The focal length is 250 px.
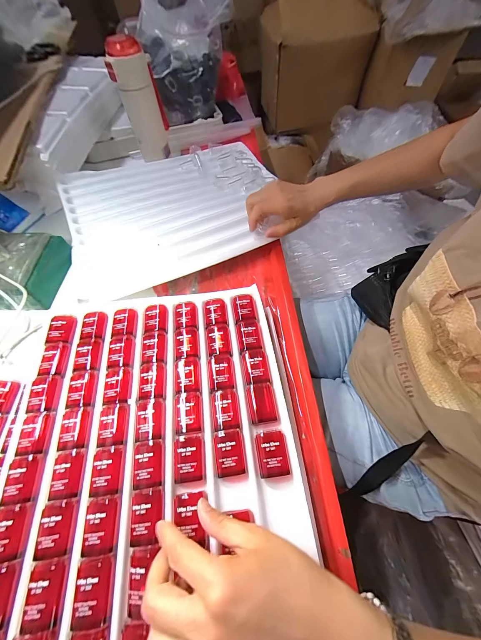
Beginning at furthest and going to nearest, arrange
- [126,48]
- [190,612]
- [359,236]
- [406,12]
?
[406,12] → [359,236] → [126,48] → [190,612]

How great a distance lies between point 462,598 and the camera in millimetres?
447

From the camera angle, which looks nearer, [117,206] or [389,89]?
[117,206]

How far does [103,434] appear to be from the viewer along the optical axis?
26.5 centimetres

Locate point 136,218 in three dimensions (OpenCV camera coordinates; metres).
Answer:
(-0.182, -0.178, 0.438)

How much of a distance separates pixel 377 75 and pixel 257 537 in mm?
1608

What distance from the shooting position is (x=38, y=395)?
288 millimetres

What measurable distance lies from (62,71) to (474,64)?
2.33 m

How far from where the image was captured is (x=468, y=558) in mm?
451

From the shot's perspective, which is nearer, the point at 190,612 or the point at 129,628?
the point at 190,612

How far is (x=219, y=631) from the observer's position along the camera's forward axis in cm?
14.2

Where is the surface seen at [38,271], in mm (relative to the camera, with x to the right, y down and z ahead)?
(-321, -78, 399)

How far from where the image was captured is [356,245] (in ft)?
2.29

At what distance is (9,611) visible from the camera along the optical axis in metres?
0.20

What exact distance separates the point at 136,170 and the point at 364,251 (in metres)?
0.61

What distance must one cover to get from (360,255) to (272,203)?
17.64 inches

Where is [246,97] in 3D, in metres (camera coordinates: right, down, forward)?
(0.015, -0.606, 0.684)

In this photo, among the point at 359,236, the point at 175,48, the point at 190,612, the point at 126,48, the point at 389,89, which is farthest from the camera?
the point at 389,89

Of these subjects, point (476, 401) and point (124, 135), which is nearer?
point (476, 401)

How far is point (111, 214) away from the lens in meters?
0.44

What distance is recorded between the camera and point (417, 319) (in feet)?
0.99

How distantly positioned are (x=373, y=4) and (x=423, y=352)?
5.060 ft

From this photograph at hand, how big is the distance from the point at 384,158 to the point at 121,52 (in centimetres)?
46.2
